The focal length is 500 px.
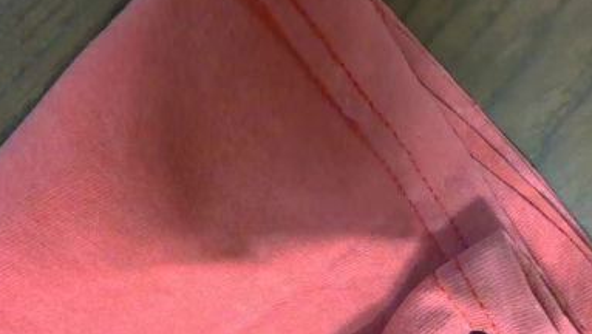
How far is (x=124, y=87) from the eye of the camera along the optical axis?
121mm

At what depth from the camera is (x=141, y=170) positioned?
124 mm

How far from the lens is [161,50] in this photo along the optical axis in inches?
4.73

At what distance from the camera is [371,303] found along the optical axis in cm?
12.7

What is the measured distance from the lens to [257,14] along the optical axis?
0.118 m

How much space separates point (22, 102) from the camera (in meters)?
0.134

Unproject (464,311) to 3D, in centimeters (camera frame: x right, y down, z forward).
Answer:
(4.0, 3.4, 11.4)

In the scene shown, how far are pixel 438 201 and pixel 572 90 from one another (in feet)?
0.143

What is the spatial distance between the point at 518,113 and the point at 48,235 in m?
0.118

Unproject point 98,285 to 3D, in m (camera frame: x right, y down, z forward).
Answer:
(-0.048, 0.029, 0.130)

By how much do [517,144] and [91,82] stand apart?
10.2cm

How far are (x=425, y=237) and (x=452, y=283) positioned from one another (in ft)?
0.044

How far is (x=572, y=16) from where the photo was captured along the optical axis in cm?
11.4

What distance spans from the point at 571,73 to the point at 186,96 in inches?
3.66

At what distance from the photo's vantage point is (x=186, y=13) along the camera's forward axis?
11.9 cm

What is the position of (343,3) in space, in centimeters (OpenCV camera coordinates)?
(1.1, -3.7, 11.4)

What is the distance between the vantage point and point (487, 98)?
120 millimetres
